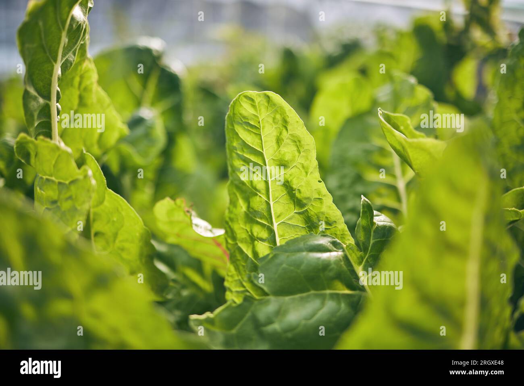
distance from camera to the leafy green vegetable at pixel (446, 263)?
Approx. 17.0 inches
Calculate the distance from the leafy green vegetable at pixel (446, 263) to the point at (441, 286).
Approx. 0.7 inches
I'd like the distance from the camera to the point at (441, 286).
Approx. 17.0 inches
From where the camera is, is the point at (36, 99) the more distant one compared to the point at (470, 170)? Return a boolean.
True
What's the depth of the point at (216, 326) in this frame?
Approx. 24.1 inches
